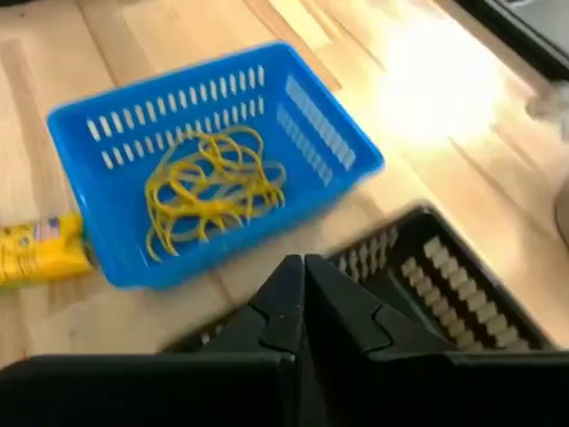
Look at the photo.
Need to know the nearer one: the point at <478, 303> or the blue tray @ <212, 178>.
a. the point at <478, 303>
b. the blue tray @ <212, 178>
a. the point at <478, 303>

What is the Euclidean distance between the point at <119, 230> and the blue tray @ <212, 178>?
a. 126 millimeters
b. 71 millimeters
b. 71 millimeters

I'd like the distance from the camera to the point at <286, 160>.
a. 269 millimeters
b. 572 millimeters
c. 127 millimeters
a. 269 millimeters

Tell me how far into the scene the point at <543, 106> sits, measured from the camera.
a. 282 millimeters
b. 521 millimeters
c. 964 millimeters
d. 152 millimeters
a. 282 millimeters

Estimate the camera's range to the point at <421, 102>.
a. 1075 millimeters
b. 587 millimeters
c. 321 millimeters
c. 321 millimeters

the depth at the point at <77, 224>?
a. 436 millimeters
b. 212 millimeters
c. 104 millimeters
b. 212 millimeters

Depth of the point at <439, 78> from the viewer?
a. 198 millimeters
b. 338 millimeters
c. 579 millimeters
b. 338 millimeters

